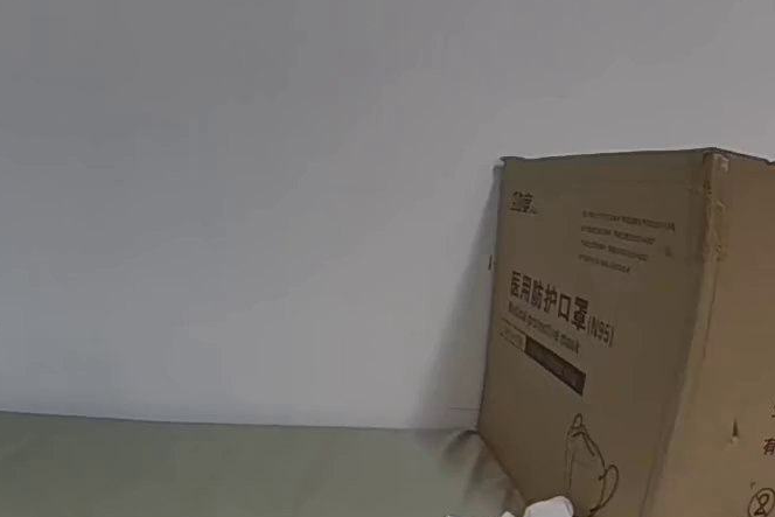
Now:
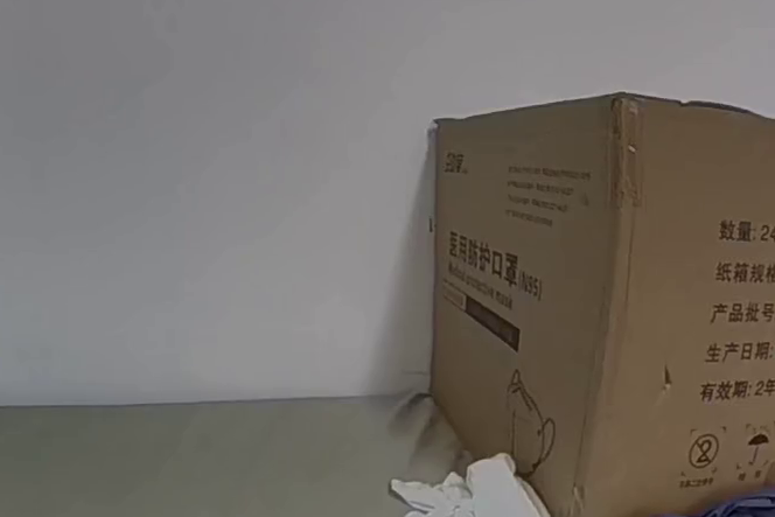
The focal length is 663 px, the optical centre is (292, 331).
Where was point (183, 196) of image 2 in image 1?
[246, 216]
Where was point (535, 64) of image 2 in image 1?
[601, 109]
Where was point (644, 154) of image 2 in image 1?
[731, 210]
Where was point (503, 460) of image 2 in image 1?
[562, 503]
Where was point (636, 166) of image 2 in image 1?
[723, 221]
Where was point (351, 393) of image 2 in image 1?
[400, 426]
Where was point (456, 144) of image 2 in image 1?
[525, 184]
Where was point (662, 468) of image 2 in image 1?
out of view
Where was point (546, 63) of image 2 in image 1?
[613, 108]
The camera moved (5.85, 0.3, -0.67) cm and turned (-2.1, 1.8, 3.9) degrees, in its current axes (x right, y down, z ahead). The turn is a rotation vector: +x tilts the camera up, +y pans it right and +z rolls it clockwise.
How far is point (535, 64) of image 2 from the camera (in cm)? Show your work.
Match in image 1: (601, 109)
Lens distortion: too large to triangulate
Depth ~ 109.1 cm
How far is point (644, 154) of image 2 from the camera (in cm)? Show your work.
Match in image 1: (731, 210)
Lens distortion: too large to triangulate
Depth ~ 53.3 cm
